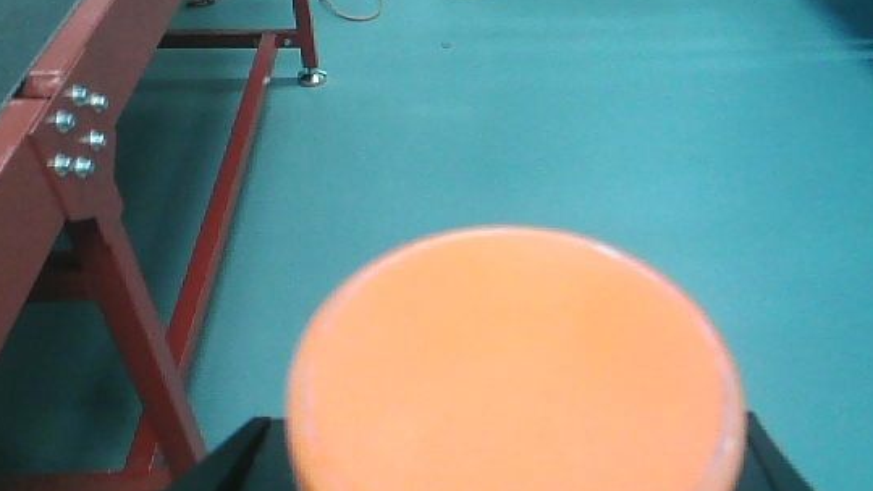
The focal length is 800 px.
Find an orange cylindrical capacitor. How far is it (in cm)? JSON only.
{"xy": [518, 390], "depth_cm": 9.4}
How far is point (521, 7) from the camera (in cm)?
242.7
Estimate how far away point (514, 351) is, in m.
0.10
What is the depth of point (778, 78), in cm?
216.9
